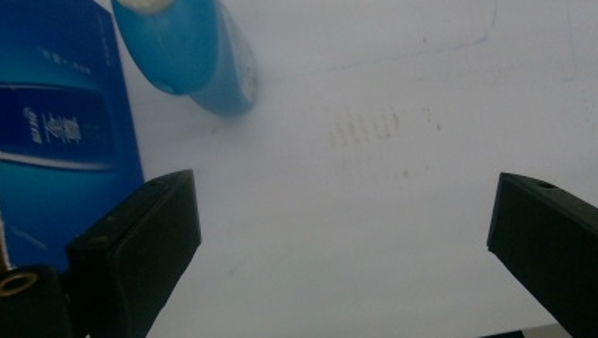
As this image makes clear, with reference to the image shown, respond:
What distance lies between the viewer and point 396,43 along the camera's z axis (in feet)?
1.167

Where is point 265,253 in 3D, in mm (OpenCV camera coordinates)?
(-36, 90, 359)

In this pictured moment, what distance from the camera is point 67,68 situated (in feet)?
0.846

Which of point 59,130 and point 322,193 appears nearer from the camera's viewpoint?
point 59,130

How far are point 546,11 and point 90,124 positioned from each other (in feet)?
1.537

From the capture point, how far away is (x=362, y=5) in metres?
0.356

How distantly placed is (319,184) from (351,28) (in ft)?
0.562

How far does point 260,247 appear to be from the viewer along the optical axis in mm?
359

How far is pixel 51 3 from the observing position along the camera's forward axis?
9.88 inches

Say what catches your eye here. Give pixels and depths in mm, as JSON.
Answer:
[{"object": "white sheet", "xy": [382, 131], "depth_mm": 357}, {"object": "blue box", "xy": [59, 131], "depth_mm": 240}]

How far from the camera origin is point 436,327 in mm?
357

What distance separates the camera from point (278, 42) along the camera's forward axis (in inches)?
14.04

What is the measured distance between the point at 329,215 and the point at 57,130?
0.247m

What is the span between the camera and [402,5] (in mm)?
355

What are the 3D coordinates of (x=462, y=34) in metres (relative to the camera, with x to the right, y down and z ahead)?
(0.178, -0.146, 0.355)

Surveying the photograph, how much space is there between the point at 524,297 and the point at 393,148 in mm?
216

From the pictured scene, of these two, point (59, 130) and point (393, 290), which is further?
point (393, 290)
